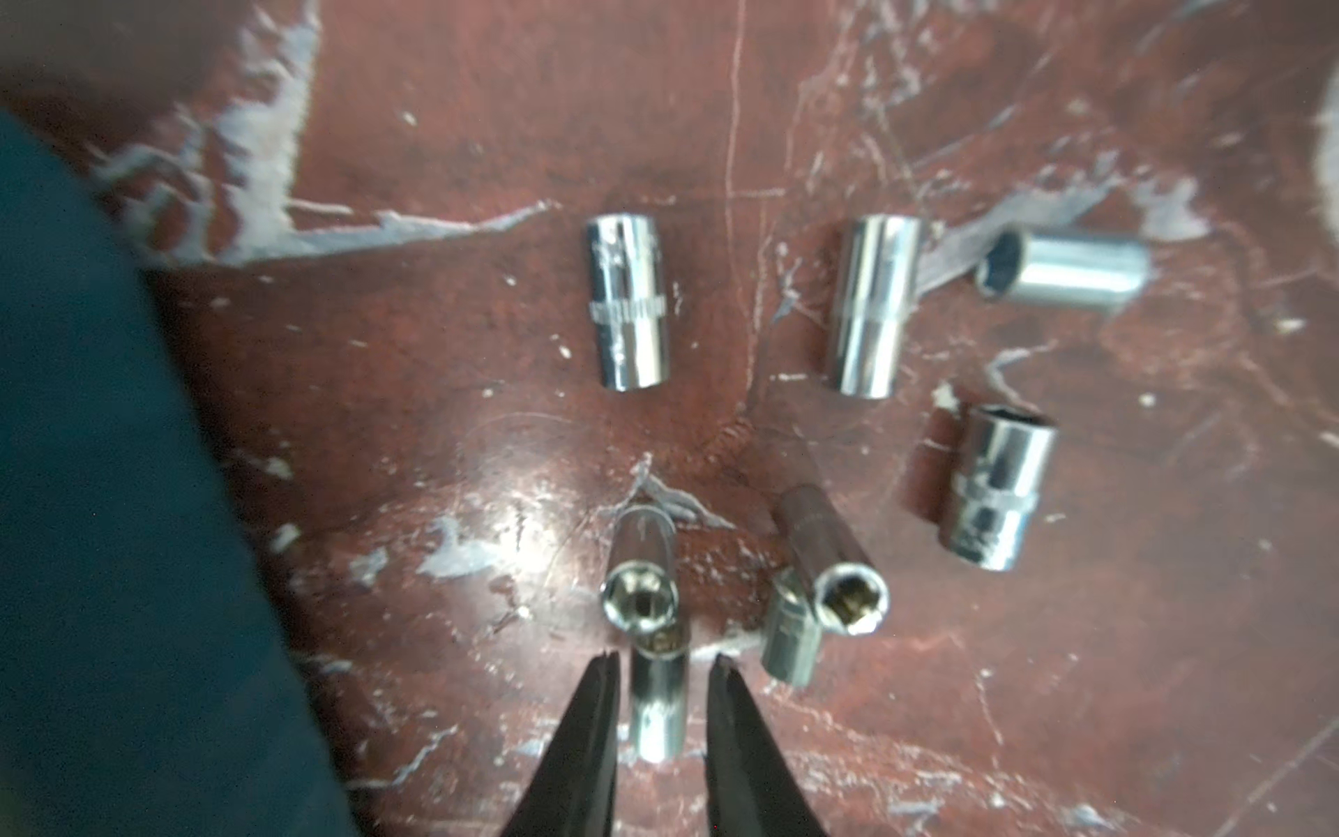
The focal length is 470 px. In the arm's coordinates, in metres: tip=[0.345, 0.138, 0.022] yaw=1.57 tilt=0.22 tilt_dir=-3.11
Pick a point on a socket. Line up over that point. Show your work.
Socket: at (655, 710)
Going straight down, the gripper lands at: (661, 679)
Gap right in the image ≈ -0.002 m
Gap up in the image ≈ -0.006 m
Image right, in the arm's axes = (cos(yaw), sin(yaw)) = (cos(1.57), sin(1.57)) = (0.001, 1.000)
Image up, in the arm's axes = (-sin(yaw), cos(yaw)) = (-1.000, 0.001)
Move = gap right * image right + gap up * image up = -0.002 * (0.001, 1.000) + (-0.006) * (-1.000, 0.001) = (0.006, -0.002) m
Target = tip + move = (0.345, 0.138) + (0.006, -0.002) = (0.351, 0.136) m
Distance to move = sqrt(0.006^2 + (-0.002)^2) = 0.006 m
Lined up to begin with (within 0.02 m)? 0.006 < 0.02, so yes
